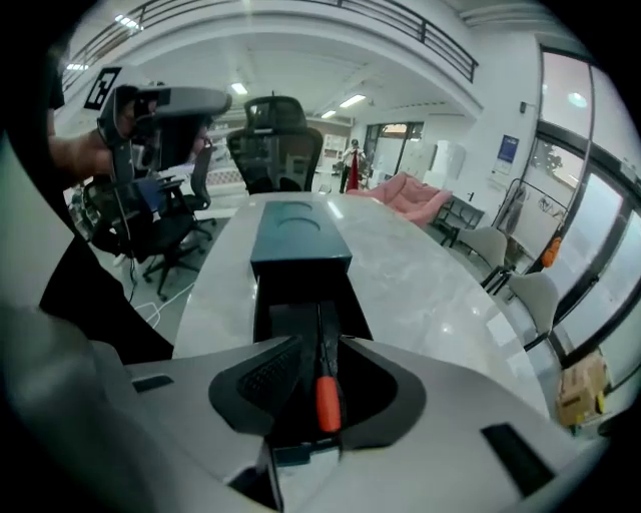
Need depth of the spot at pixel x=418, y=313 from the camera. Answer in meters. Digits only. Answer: 0.244
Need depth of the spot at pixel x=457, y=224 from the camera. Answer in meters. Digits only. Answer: 2.226
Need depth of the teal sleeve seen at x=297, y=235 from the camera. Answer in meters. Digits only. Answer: 0.256
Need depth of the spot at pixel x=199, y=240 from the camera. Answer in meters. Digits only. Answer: 1.507
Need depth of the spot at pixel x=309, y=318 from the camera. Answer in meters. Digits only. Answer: 0.224
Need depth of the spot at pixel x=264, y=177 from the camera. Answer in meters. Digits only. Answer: 0.798
